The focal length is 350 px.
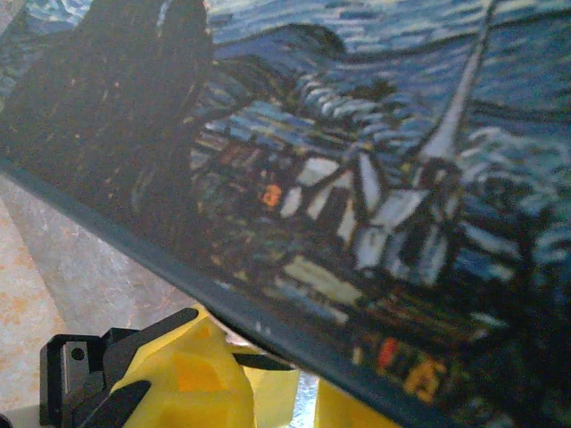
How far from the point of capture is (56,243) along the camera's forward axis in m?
0.447

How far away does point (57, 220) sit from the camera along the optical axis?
419mm

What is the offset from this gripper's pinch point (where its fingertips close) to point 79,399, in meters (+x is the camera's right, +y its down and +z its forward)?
(-0.078, 0.035, 0.035)

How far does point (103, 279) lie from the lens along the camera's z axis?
1.328 feet

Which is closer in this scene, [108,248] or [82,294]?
[108,248]

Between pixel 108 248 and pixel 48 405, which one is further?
pixel 108 248

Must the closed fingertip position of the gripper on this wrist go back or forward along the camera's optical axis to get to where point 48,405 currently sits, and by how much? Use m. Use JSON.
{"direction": "forward", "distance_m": 0.045}

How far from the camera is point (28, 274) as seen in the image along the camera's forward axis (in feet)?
1.979

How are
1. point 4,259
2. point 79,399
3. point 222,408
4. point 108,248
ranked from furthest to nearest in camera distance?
1. point 4,259
2. point 108,248
3. point 79,399
4. point 222,408

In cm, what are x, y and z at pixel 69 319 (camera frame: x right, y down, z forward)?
(-33.9, 16.7, 53.2)

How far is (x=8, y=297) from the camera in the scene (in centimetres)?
58.0

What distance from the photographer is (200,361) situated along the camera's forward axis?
0.231 feet

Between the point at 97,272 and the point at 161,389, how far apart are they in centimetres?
40.4

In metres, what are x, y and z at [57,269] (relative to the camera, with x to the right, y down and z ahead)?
(-0.322, 0.082, 0.480)

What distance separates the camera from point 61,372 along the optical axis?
14.8 centimetres

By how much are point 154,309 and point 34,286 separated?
40.0cm

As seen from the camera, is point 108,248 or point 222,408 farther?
point 108,248

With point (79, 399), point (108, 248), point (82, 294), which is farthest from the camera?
point (82, 294)

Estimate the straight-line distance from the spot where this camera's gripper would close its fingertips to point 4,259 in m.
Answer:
0.684

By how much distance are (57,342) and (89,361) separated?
16mm

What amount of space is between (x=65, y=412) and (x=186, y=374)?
102 millimetres

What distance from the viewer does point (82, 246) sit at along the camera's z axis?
40.4 centimetres

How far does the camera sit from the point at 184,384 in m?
0.062

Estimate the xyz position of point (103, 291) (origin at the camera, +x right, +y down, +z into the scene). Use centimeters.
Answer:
(-22.5, 9.7, 41.9)

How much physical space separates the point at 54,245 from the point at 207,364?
48.2 centimetres

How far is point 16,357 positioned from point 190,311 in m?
0.648
